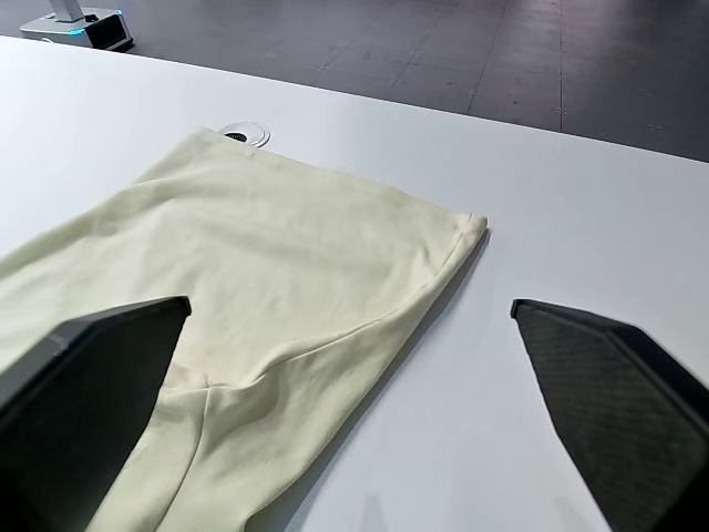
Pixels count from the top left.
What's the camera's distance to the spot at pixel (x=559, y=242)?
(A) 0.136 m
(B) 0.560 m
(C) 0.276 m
C

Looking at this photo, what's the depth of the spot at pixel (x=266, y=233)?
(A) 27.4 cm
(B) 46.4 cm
A

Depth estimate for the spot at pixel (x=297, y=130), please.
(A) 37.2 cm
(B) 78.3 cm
A

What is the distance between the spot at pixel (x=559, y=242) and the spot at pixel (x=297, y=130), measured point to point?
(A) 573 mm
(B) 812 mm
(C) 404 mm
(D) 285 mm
D

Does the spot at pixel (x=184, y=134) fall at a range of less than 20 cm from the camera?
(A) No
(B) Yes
A

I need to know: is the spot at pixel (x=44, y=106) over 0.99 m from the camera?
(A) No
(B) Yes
A

